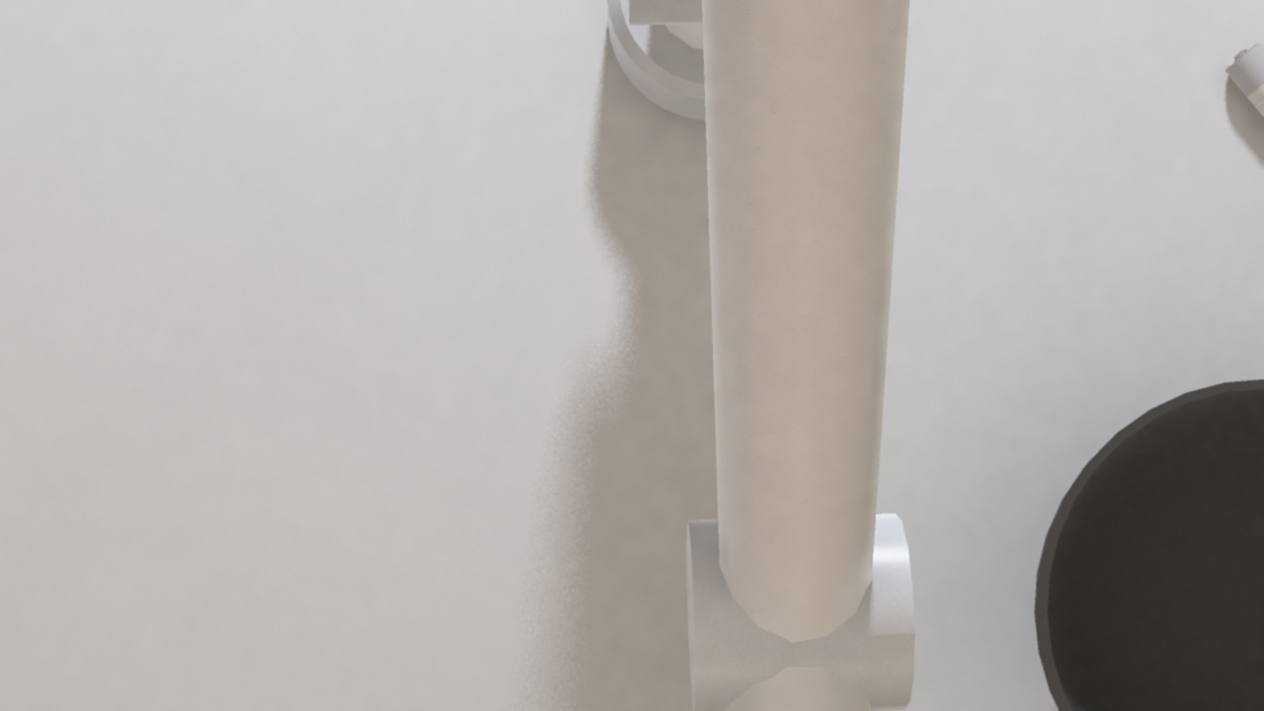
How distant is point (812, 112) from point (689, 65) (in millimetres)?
251

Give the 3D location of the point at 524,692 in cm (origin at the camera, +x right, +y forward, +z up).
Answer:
(-3.5, 65.7, -11.0)

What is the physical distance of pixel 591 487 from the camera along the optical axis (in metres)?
0.67

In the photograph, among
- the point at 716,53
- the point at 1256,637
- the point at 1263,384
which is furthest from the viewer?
the point at 1256,637

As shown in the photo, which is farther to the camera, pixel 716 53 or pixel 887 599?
pixel 887 599

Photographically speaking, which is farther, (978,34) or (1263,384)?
(978,34)

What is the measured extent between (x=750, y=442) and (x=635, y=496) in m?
0.18

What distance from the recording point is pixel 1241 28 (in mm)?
686

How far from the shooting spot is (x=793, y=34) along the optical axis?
386 mm

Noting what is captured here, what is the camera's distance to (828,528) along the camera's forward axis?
50.5 centimetres

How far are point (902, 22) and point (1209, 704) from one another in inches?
13.34

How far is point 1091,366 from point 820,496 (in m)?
0.21

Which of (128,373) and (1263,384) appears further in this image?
(128,373)

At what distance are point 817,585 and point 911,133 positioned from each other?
0.700ft

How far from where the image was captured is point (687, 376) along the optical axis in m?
0.67

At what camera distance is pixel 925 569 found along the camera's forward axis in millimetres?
662

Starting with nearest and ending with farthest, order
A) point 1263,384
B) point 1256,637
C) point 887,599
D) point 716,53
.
point 716,53 → point 887,599 → point 1263,384 → point 1256,637

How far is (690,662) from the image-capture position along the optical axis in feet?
1.90

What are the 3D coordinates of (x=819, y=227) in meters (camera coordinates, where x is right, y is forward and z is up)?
(0.040, 0.425, 0.027)

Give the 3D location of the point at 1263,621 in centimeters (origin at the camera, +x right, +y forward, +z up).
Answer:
(20.6, 65.6, -8.7)

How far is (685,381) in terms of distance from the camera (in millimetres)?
670

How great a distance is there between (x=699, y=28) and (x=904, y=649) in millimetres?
206

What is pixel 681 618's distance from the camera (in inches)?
25.98
